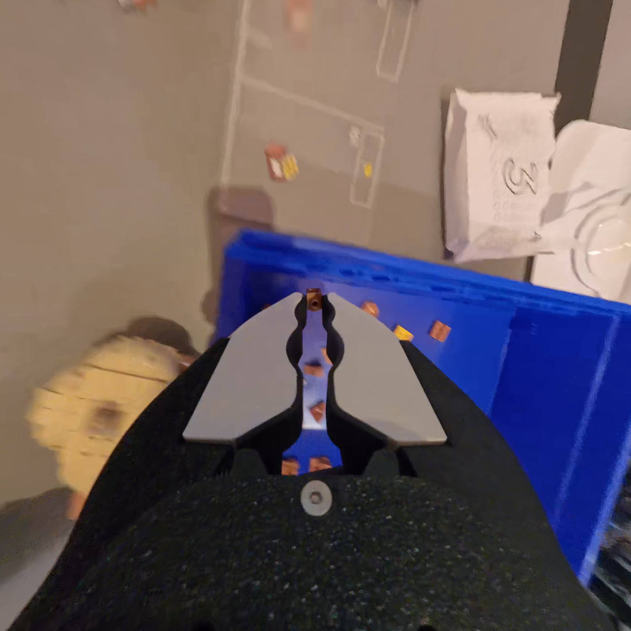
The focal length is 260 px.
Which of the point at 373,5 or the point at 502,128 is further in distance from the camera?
the point at 502,128

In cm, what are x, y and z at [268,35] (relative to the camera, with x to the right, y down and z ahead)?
(-3.3, -19.7, 18.7)

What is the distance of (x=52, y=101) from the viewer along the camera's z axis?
6.77 inches

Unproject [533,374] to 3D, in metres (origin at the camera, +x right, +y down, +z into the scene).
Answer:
(0.202, 0.055, 0.245)

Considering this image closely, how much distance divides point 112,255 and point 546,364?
0.366m

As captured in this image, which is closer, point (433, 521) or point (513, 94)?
point (433, 521)

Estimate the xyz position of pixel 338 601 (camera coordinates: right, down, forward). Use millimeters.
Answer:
(3, 42, 38)

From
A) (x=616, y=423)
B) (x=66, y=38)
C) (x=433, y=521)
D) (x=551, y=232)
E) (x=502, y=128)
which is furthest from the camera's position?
(x=551, y=232)

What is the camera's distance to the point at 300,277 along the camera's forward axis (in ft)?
0.727

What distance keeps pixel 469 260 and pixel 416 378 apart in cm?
22.1

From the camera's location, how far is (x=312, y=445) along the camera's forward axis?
0.251 m

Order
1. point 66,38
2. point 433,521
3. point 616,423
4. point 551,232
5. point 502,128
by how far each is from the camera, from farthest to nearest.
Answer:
point 551,232
point 502,128
point 616,423
point 66,38
point 433,521

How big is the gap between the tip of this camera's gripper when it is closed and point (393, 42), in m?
0.216

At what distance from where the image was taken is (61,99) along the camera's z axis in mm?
173

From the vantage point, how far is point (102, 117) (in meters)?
0.179

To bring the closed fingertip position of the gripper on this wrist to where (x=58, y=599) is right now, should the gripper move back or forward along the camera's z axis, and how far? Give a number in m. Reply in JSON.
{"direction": "back", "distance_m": 0.103}

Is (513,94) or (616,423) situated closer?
(616,423)

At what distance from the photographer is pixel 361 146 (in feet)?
0.705

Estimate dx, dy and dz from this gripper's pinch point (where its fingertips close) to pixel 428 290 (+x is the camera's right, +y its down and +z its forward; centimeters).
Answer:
(8.5, -0.9, 5.3)

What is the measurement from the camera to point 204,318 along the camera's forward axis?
21.5cm

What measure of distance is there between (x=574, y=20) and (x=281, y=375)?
399 millimetres

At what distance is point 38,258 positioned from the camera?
185 mm

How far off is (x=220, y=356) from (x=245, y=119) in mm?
192

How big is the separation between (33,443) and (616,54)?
1.998 feet

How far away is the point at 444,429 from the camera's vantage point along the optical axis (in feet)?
0.218

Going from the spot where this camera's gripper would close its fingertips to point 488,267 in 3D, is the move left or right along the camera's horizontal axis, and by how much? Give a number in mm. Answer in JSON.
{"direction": "right", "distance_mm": 170}

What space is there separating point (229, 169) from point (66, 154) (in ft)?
0.345
